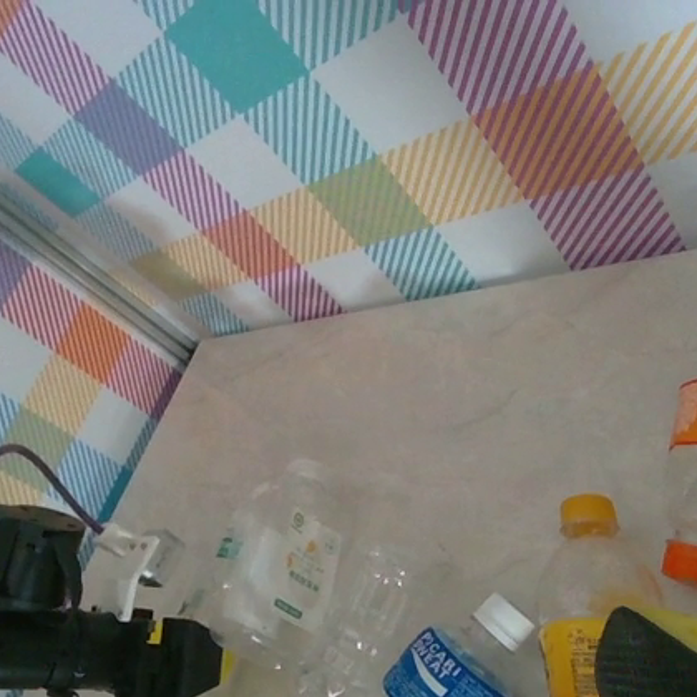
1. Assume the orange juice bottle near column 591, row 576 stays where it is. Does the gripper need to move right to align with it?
Yes.
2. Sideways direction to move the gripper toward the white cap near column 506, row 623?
Right.
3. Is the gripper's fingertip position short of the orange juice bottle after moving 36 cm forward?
No.
